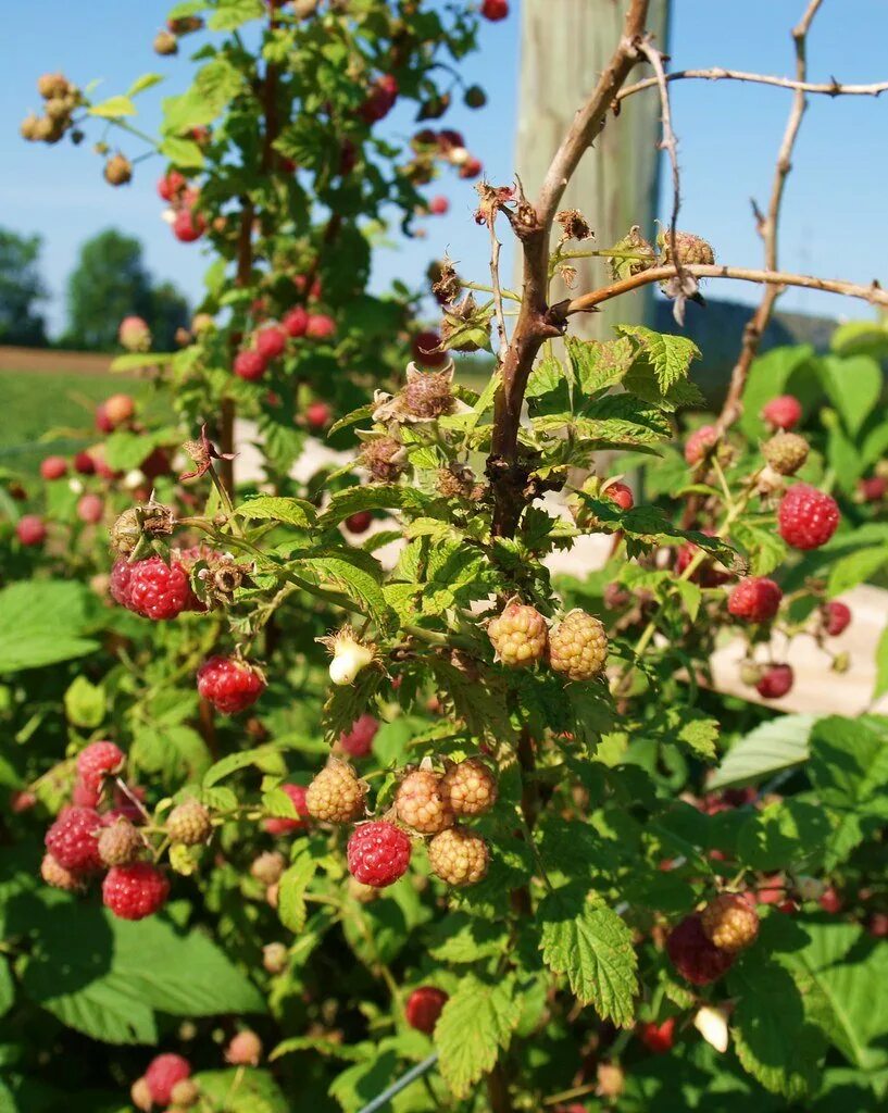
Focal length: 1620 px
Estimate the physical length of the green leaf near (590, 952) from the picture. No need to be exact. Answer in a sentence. The real-world length of the green leaf near (590, 952) comes to approximately 45 mm.
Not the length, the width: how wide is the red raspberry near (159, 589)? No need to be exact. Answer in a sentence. To grasp the red raspberry near (159, 589), the gripper must open about 17 mm.
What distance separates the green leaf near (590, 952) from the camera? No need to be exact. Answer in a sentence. Measured from the camera, the green leaf near (590, 952) is 478 mm away.
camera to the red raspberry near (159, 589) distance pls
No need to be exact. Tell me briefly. The red raspberry near (159, 589) sits 440 mm from the camera.
